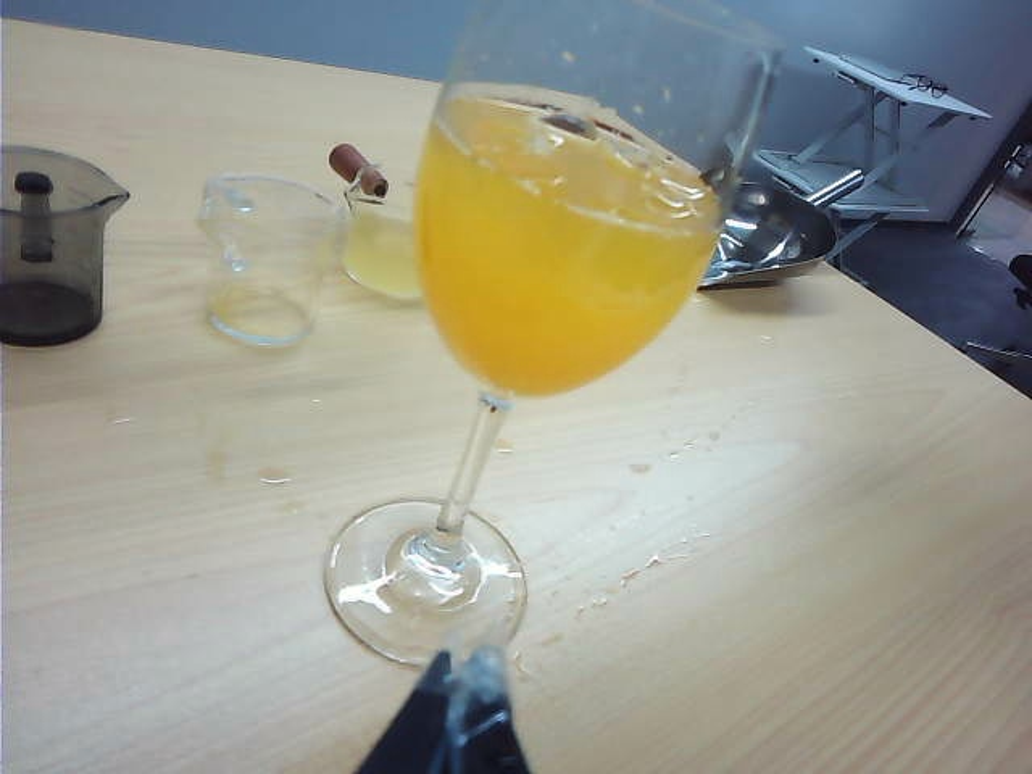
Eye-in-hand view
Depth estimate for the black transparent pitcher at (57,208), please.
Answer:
It's 0.310 m away.
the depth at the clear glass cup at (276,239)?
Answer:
Its depth is about 0.417 m.
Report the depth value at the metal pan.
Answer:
About 0.662 m from the camera.
